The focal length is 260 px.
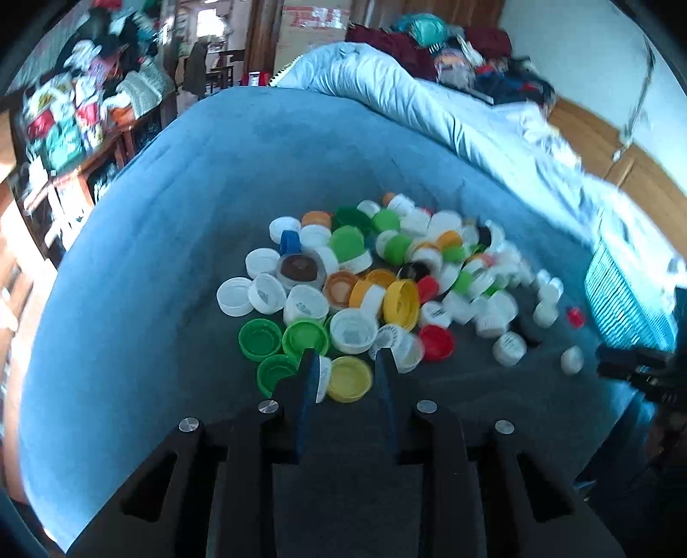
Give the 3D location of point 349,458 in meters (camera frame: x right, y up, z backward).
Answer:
(0.003, -0.102, -0.138)

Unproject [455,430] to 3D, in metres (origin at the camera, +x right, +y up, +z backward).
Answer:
(0.032, -0.040, -0.063)

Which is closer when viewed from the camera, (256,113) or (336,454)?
(336,454)

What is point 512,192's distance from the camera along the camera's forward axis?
56.2 cm

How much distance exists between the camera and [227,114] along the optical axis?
0.524 m

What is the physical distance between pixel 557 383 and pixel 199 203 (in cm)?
45.4

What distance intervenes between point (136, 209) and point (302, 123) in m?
0.436

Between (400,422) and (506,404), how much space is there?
165mm

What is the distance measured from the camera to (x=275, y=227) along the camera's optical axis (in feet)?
0.819

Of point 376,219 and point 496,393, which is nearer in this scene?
point 496,393

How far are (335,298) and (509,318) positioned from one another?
6.47 inches

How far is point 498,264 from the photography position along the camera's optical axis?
263mm

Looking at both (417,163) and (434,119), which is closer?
(417,163)

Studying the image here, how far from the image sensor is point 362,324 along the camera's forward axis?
184 mm

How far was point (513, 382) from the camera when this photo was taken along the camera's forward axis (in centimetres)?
19.0

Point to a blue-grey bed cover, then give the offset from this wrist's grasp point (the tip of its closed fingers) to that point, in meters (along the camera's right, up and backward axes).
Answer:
(150,258), offset (-0.189, 0.067, -0.075)

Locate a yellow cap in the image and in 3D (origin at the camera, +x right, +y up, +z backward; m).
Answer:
(349, 379), at (0.003, -0.057, -0.165)

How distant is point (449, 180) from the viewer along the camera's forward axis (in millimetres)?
484

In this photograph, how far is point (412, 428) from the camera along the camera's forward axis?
7.0 cm
